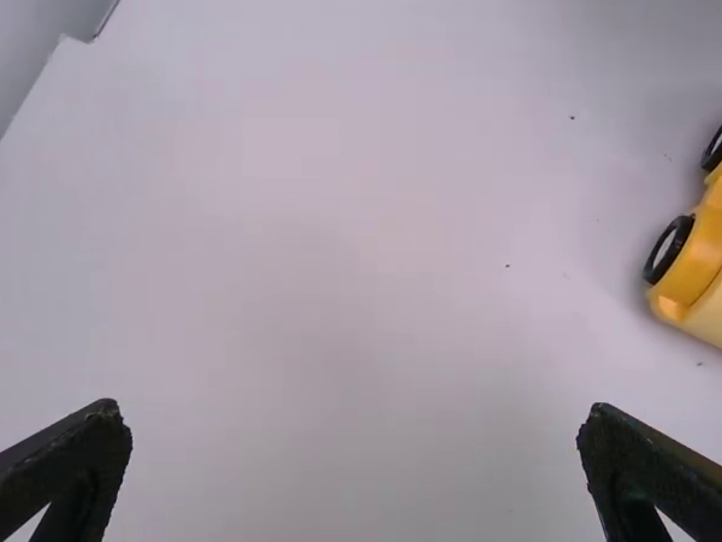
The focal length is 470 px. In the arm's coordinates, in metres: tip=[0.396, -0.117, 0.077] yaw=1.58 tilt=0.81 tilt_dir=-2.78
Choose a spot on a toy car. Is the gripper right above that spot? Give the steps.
Toy car: at (697, 261)
Spot straight below the gripper: (442, 411)
Gap right in the picture ≈ 0.089 m
Gap up in the picture ≈ 0.047 m
Picture right, in the arm's axes = (cos(yaw), sin(yaw)) = (cos(1.58), sin(1.58)) = (-0.009, 1.000)
Picture up, in the arm's axes = (-sin(yaw), cos(yaw)) = (-1.000, -0.009)
Move = gap right · picture right + gap up · picture up = 0.089 · (-0.009, 1.000) + 0.047 · (-1.000, -0.009) = (-0.048, 0.089) m
Target = tip + move = (0.396, -0.117) + (-0.048, 0.089) = (0.348, -0.028) m
Distance to move = √((-0.048)² + 0.089²) = 0.101 m
Lined up (within 0.02 m)? 0.101 ≥ 0.02, so no
